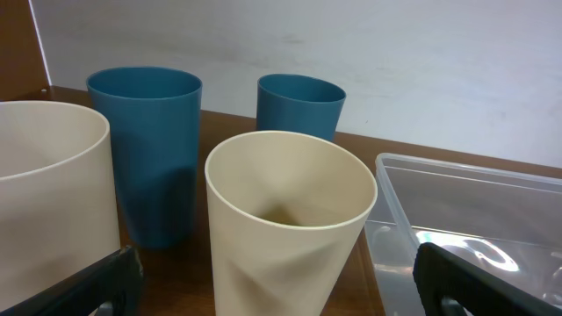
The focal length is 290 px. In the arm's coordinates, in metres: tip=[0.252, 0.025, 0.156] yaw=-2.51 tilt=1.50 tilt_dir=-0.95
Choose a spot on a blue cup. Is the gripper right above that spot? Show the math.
Blue cup: at (162, 183)
Spot straight below the gripper: below the picture
Error right in the picture: about -0.095 m
Error up in the picture: about 0.141 m
Picture right, in the arm's axes = (cos(yaw), sin(yaw)) = (cos(-2.51), sin(-2.51)) = (-0.807, -0.590)
Picture up, in the arm's axes = (-sin(yaw), cos(yaw)) = (0.590, -0.807)
Move = error right * picture right + error up * picture up = -0.095 * (-0.807, -0.590) + 0.141 * (0.590, -0.807) = (0.160, -0.058) m
New position = tip + move = (0.252, 0.025) + (0.160, -0.058) = (0.412, -0.033) m
Length of the move = sqrt(0.160^2 + (-0.058)^2) = 0.170 m
Lined up (within 0.02 m)? 0.170 >= 0.02, so no
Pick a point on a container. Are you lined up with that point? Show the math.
Container: at (485, 211)
Spot straight below the gripper: below the picture
Error right in the picture: about 0.282 m
Error up in the picture: about 0.216 m
Picture right, in the arm's axes = (cos(yaw), sin(yaw)) = (cos(-2.51), sin(-2.51)) = (-0.807, -0.590)
Picture up, in the arm's axes = (-sin(yaw), cos(yaw)) = (0.590, -0.807)
Move = error right * picture right + error up * picture up = 0.282 * (-0.807, -0.590) + 0.216 * (0.590, -0.807) = (-0.100, -0.341) m
New position = tip + move = (0.252, 0.025) + (-0.100, -0.341) = (0.152, -0.316) m
Length of the move = sqrt((-0.100)^2 + (-0.341)^2) = 0.355 m
Lined up (within 0.02 m)? 0.355 >= 0.02, so no
